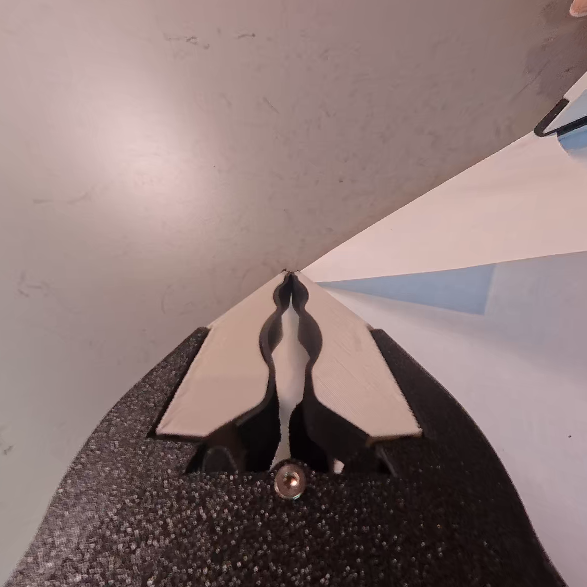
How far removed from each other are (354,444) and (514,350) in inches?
4.71

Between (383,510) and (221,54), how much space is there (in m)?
0.255

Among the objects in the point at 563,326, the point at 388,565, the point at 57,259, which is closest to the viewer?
the point at 388,565

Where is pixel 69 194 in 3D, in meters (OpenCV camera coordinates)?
(-0.143, -0.062, 0.181)

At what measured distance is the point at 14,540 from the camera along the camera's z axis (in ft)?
0.446

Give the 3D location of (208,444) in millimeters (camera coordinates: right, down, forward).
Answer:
(-19, 35, 61)

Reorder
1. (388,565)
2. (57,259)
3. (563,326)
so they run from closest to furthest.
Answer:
1. (388,565)
2. (563,326)
3. (57,259)

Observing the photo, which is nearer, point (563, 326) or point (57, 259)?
point (563, 326)

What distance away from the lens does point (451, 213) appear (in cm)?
15.5

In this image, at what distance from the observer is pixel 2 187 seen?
18.7cm

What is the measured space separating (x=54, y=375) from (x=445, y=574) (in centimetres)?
19.5

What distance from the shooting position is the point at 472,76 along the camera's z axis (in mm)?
173

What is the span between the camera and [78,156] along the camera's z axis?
187mm

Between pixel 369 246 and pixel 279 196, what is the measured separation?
61mm

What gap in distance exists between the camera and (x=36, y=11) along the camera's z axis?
21.9cm

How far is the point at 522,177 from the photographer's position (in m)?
0.155

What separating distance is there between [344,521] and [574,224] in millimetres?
189

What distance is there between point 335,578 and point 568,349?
6.32 inches

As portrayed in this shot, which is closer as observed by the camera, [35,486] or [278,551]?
[278,551]

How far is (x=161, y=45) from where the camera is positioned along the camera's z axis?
7.92 inches

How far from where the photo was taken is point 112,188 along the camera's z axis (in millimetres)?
179

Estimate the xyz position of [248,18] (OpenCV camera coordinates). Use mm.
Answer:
(-31, -188, 199)
